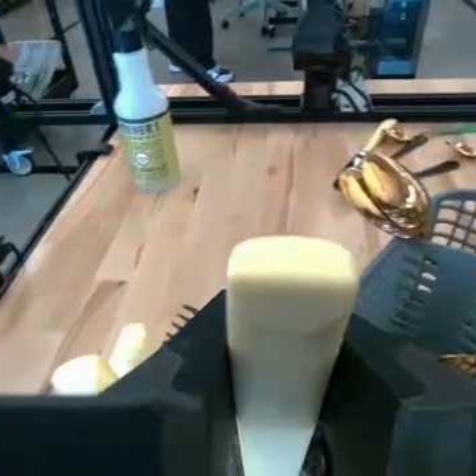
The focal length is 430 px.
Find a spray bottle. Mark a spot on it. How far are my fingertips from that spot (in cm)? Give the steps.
Where the fingertips would meet: at (274, 306), depth ≈ 10.9 cm
Spray bottle: at (146, 126), depth ≈ 54.4 cm
Ahead = object depth - fingertip depth = 54.4 - 10.9 = 43.5 cm
Right of the fingertips ≈ -12.1 cm
Down from the fingertips ≈ -15.5 cm
Total distance = √(ahead² + right² + down²) = √(43.5² + (-12.1)² + (-15.5)²) = 47.7 cm
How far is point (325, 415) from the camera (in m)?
0.089
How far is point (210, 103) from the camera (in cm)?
77.8
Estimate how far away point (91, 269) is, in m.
0.497
